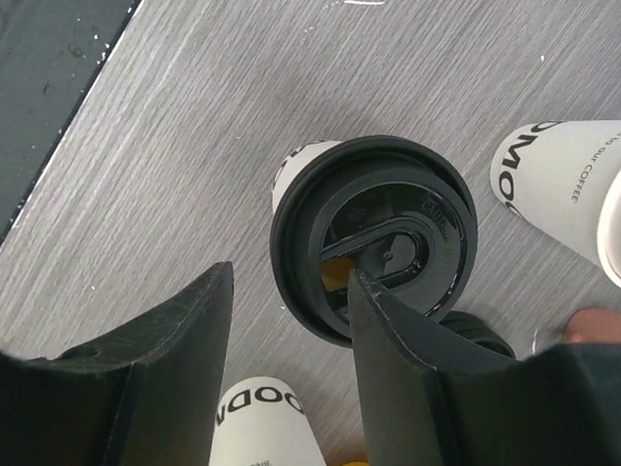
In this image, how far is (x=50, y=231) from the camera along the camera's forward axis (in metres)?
0.258

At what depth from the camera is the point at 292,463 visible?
23.6 cm

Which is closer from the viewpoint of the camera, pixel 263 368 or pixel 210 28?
pixel 210 28

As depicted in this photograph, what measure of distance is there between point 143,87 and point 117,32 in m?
0.030

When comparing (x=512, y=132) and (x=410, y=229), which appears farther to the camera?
(x=512, y=132)

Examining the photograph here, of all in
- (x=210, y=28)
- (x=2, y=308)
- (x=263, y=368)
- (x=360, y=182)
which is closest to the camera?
(x=360, y=182)

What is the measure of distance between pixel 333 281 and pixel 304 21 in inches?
6.39

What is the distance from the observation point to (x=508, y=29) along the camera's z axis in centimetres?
27.3

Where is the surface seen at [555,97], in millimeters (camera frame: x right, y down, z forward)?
(165, -91, 294)

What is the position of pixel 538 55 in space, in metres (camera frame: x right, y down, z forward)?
(0.147, -0.115, 0.282)

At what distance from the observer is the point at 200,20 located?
237 millimetres

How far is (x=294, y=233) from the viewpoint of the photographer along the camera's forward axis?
6.47 inches

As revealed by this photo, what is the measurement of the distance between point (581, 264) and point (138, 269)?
33.0cm

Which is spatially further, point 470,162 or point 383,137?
point 470,162

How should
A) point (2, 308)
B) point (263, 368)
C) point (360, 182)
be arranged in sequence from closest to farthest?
point (360, 182) < point (2, 308) < point (263, 368)

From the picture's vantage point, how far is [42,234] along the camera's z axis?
0.257m

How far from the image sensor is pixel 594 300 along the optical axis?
1.184 ft

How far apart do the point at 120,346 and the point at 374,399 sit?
2.31 inches

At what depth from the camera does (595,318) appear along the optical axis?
34.6 cm

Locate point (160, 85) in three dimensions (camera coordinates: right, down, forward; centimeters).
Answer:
(-8.5, -8.4, 24.3)

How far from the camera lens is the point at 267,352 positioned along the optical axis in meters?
0.316

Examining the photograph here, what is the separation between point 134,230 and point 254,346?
117 mm

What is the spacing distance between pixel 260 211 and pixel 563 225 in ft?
0.565
